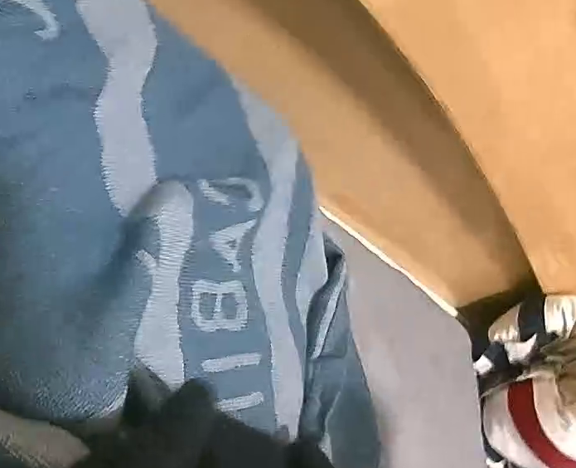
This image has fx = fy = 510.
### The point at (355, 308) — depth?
Approximately 33.0 centimetres.

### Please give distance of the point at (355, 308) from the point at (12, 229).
Best guess: 24.4 centimetres.

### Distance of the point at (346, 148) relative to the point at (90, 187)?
The distance is about 18.4 centimetres.

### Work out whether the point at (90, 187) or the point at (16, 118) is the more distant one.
The more distant is the point at (90, 187).

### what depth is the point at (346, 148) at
30.6 centimetres or so.

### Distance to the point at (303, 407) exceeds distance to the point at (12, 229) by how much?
The point at (303, 407) is farther by 12.2 centimetres.

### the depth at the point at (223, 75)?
About 22.6 centimetres from the camera.

